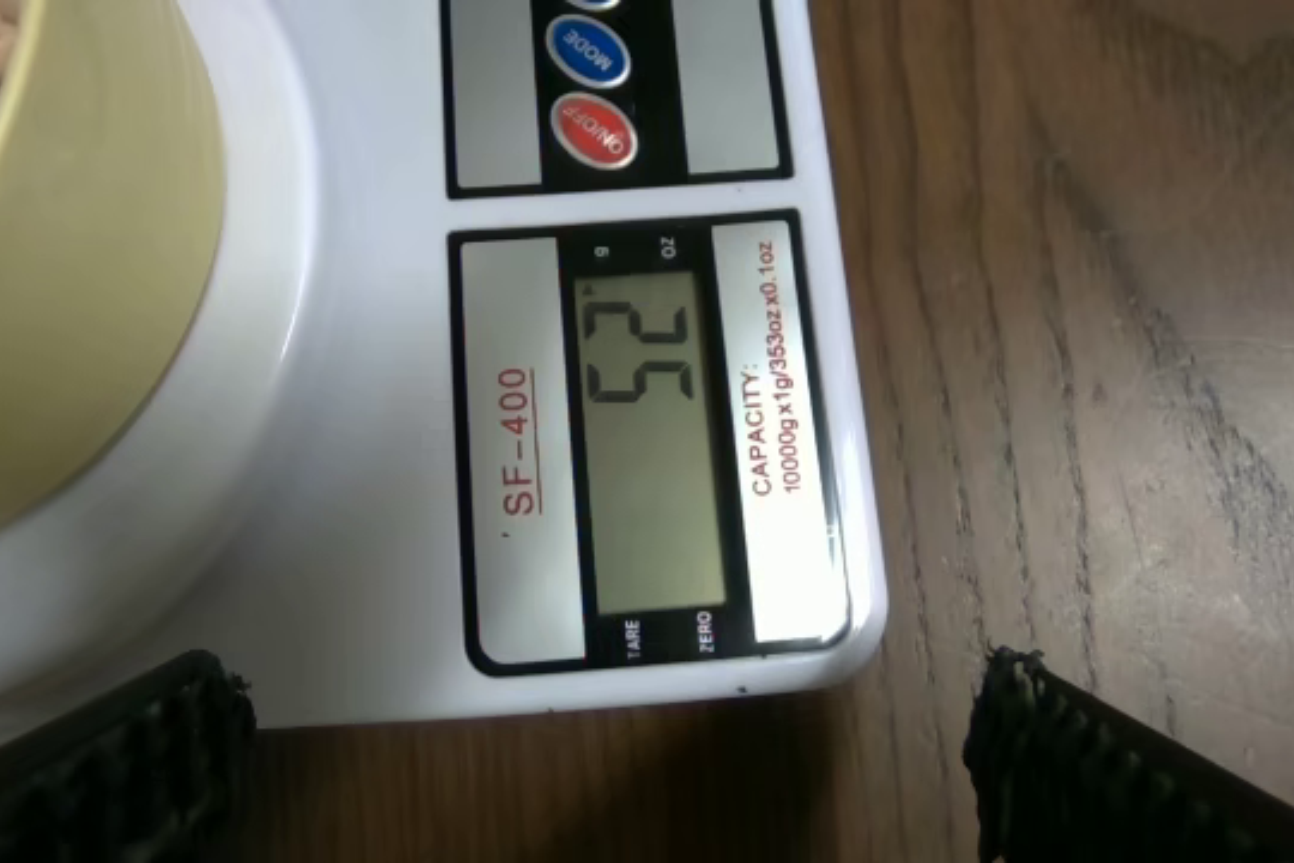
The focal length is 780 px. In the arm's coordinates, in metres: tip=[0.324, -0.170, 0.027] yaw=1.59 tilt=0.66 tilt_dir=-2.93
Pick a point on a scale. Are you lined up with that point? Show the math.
Scale: at (360, 360)
Going straight down, the gripper lands at: (624, 690)
Gap right in the image ≈ -0.041 m
Gap up in the image ≈ 0.048 m
Image right, in the arm's axes = (cos(yaw), sin(yaw)) = (cos(1.59), sin(1.59)) = (-0.019, 1.000)
Image up, in the arm's axes = (-sin(yaw), cos(yaw)) = (-1.000, -0.019)
Move = gap right × image right + gap up × image up = -0.041 × (-0.019, 1.000) + 0.048 × (-1.000, -0.019) = (-0.047, -0.042) m
Target = tip + move = (0.324, -0.170) + (-0.047, -0.042) = (0.277, -0.212) m
Distance to move = √((-0.047)² + (-0.042)²) = 0.063 m
Lined up (within 0.02 m)? 0.063 ≥ 0.02, so no
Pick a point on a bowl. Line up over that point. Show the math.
Bowl: at (25, 336)
Going straight down, the gripper lands at: (624, 690)
Gap right in the image ≈ -0.056 m
Gap up in the image ≈ 0.039 m
Image right, in the arm's axes = (cos(yaw), sin(yaw)) = (cos(1.59), sin(1.59)) = (-0.019, 1.000)
Image up, in the arm's axes = (-sin(yaw), cos(yaw)) = (-1.000, -0.019)
Move = gap right × image right + gap up × image up = -0.056 × (-0.019, 1.000) + 0.039 × (-1.000, -0.019) = (-0.038, -0.057) m
Target = tip + move = (0.324, -0.170) + (-0.038, -0.057) = (0.286, -0.227) m
Distance to move = √((-0.038)² + (-0.057)²) = 0.069 m
Lined up already (within 0.02 m)? 0.069 ≥ 0.02, so no
